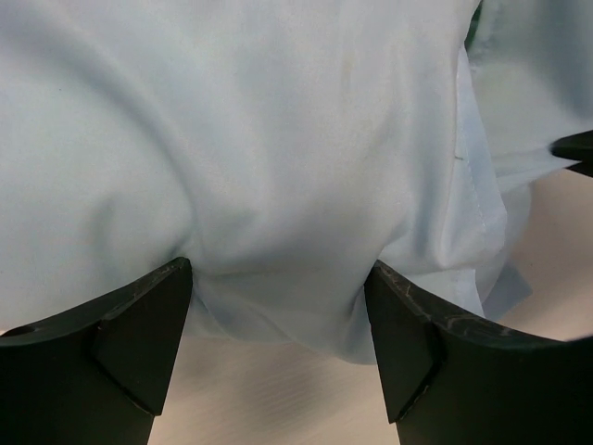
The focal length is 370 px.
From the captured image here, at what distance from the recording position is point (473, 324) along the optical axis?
8.0 cm

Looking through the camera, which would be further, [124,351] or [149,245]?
[149,245]

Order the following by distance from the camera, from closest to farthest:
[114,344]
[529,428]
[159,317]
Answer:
[529,428] → [114,344] → [159,317]

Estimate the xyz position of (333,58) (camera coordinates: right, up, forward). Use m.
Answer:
(0.014, 0.058, 0.131)

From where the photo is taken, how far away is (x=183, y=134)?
0.125 meters

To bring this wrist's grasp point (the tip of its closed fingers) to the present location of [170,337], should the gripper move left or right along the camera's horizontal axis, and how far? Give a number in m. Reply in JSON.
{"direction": "left", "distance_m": 0.037}

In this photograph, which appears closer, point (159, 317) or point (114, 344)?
point (114, 344)

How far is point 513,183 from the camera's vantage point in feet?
0.618

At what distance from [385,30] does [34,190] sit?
136 mm

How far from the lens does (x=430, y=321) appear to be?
0.271 ft

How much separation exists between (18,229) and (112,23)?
7.5 cm

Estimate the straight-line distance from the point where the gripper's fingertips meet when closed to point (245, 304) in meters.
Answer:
0.023

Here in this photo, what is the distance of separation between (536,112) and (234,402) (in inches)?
9.04

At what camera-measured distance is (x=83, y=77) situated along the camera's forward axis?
122 mm

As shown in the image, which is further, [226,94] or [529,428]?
[226,94]

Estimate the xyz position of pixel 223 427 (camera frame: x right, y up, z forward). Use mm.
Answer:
(-42, -124, 217)

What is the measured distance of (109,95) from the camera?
0.405 feet

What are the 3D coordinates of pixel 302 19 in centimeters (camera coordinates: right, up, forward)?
(0.3, 7.1, 12.8)

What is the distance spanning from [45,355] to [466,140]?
0.497 ft

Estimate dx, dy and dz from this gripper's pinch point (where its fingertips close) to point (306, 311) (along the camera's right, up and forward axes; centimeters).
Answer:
(1.1, -2.0, 0.1)

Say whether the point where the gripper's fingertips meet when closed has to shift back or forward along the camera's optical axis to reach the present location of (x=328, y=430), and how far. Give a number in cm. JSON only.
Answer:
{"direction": "forward", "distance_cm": 8.0}

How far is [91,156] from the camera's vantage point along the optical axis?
4.89 inches

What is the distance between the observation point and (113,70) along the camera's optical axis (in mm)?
120

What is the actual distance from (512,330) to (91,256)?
0.429ft

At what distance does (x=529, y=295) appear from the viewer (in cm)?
25.7

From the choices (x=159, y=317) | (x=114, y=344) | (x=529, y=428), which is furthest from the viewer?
(x=159, y=317)

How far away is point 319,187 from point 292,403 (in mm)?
157
